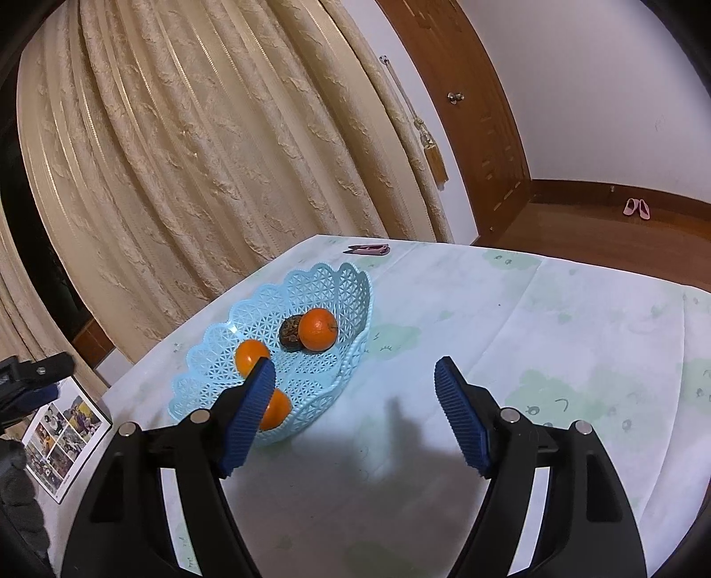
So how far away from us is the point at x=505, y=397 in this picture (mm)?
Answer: 135 mm.
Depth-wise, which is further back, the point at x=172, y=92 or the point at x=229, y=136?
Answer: The point at x=229, y=136.
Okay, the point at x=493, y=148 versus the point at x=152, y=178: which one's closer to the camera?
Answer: The point at x=152, y=178.
